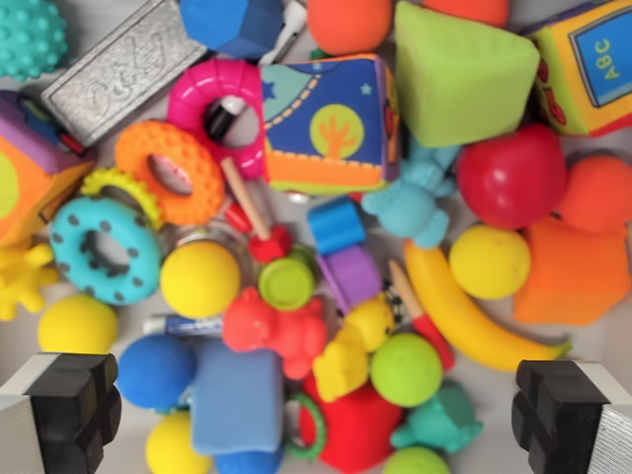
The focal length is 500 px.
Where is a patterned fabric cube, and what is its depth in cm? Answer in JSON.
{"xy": [331, 123], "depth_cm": 31.4}
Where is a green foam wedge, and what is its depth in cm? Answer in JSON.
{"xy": [462, 71], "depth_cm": 31.4}
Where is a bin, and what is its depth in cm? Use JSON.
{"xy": [592, 341], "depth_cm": 46.7}
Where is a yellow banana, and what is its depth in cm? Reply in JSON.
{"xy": [459, 311], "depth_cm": 42.4}
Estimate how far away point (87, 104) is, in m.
0.387
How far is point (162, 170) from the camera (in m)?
0.426
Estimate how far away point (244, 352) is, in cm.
45.2
